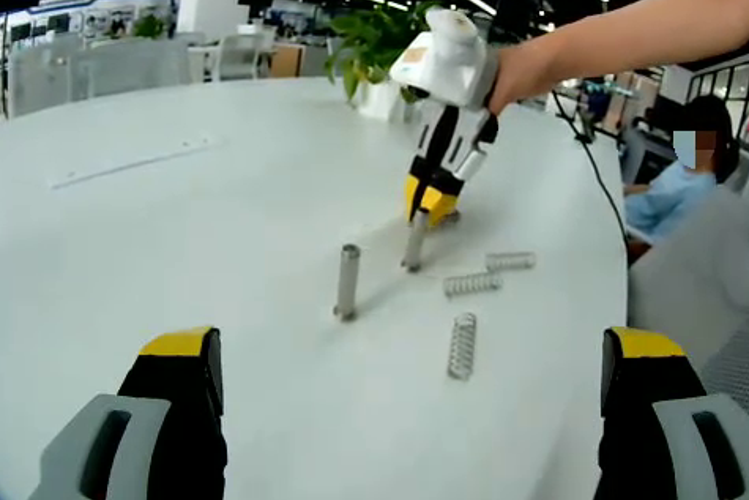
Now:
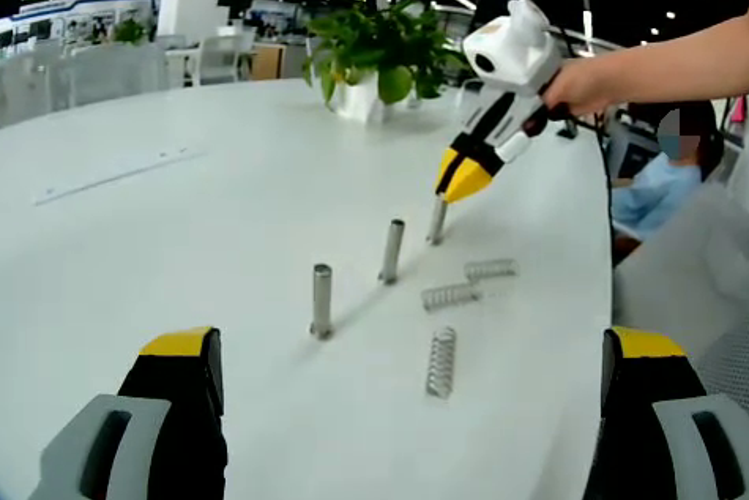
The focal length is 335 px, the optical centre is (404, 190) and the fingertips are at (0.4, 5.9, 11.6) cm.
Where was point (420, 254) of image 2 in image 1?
[442, 244]
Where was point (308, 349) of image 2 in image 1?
[330, 331]
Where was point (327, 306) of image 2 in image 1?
[352, 288]
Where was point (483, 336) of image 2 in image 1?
[502, 323]
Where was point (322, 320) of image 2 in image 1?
[346, 303]
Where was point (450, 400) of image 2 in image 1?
[469, 383]
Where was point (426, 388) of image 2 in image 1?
[447, 372]
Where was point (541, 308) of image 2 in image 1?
[558, 299]
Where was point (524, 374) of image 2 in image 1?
[541, 361]
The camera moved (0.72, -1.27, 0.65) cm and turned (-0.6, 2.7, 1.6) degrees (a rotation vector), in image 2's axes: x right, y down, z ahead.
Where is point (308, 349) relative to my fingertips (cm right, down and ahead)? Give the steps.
Match in image 1: (330, 331)
Lens distortion: too large to triangulate
Depth by eye ≈ 19.8 cm
Right of the camera ≈ -6.4 cm
Down from the camera ≈ 10.5 cm
Offset = (right, down, depth) − fingertips = (-6.4, 10.5, 19.8) − (0.4, 5.9, 11.6) = (-6.8, 4.6, 8.2) cm
If I closed now, would that point be between the fingertips? no
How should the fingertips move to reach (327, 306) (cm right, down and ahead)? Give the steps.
Match in image 1: (352, 288)
Lens distortion: too large to triangulate
Depth by eye ≈ 19.9 cm
Right of the camera ≈ -4.9 cm
Down from the camera ≈ 7.3 cm
Offset = (right, down, depth) − fingertips = (-4.9, 7.3, 19.9) − (0.4, 5.9, 11.6) = (-5.3, 1.4, 8.3) cm
If I closed now, would that point be between the fingertips? no
